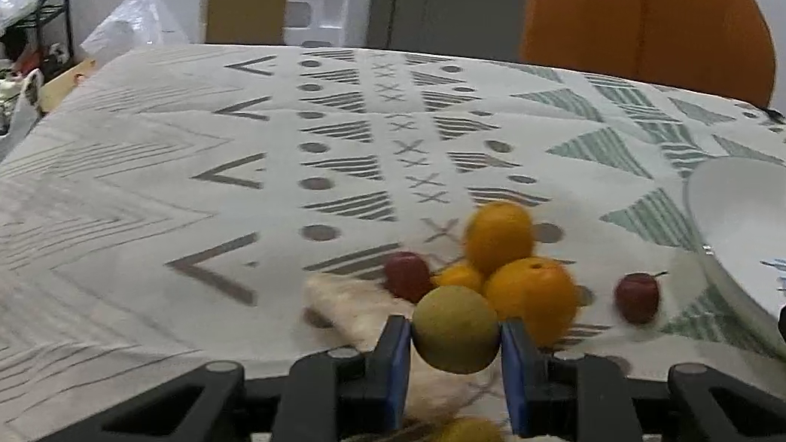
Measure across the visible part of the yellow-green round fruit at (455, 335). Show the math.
Actual span ≈ 2.3 cm
Endpoints: (455, 285), (455, 373)
Span in pixels = 373 - 285 = 88 px
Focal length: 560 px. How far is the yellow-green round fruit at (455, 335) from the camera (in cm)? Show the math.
Distance = focal length × actual span / span in pixels = 560 × 2.3 / 88 = 14.6 cm
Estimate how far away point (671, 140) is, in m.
0.44
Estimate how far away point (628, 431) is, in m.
0.07
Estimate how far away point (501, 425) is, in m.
0.21
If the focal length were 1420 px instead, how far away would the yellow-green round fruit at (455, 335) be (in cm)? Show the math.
Distance = focal length × actual span / span in pixels = 1420 × 2.3 / 88 = 37.1 cm
